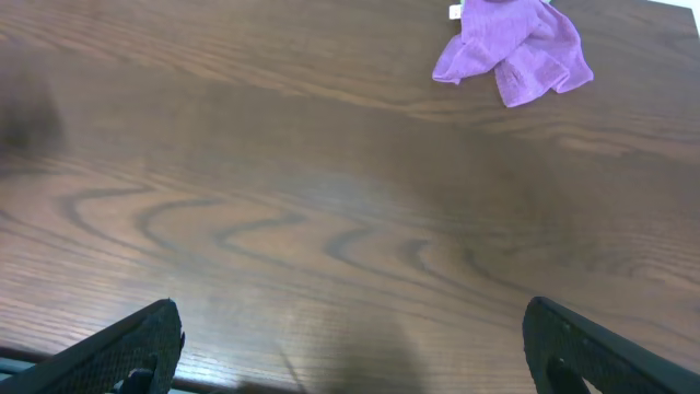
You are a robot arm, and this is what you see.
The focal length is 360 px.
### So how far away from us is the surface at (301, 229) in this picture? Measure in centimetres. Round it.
44

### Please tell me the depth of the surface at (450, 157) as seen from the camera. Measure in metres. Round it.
0.49

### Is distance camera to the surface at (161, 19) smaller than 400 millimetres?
no

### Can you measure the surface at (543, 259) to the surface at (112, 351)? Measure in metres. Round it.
0.49

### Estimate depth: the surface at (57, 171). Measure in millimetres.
446

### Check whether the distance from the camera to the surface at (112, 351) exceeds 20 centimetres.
no

